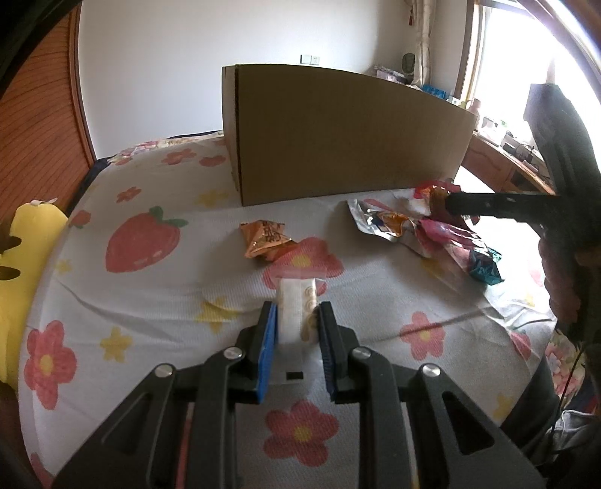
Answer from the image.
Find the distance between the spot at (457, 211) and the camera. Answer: Somewhere near 14.7 centimetres.
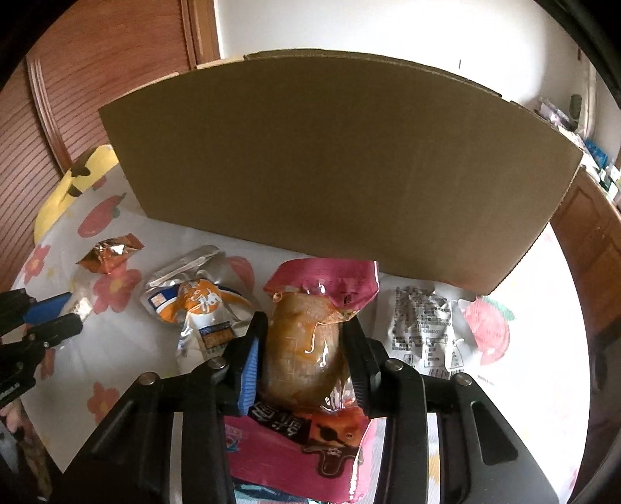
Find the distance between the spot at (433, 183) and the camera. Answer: Somewhere near 9.1 centimetres.
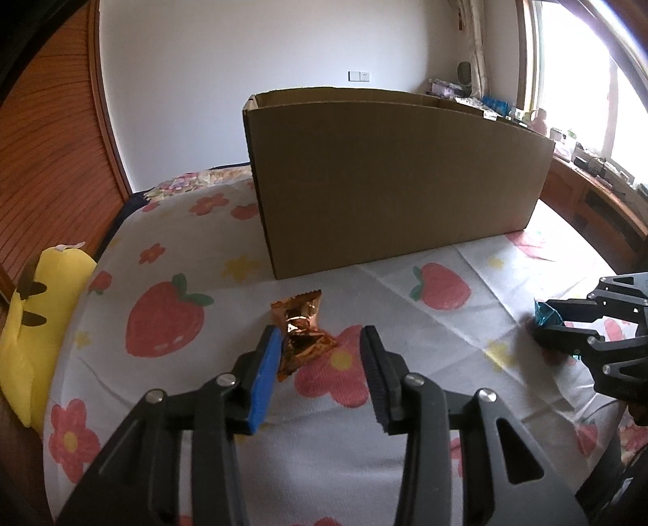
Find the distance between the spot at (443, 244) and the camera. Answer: Somewhere near 20.6 centimetres.
